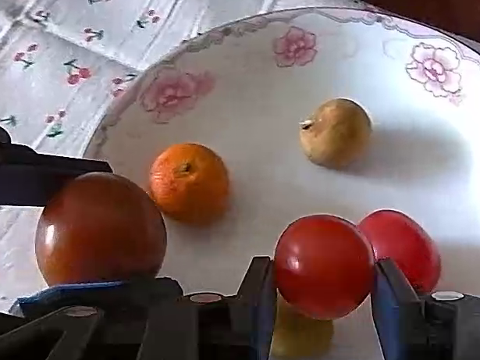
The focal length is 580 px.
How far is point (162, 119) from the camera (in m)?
0.234
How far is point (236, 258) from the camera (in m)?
0.210
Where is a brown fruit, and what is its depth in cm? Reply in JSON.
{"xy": [336, 133], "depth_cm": 22.3}
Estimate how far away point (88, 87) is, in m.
0.264
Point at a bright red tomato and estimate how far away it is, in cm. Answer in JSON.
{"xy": [325, 265], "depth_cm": 13.9}
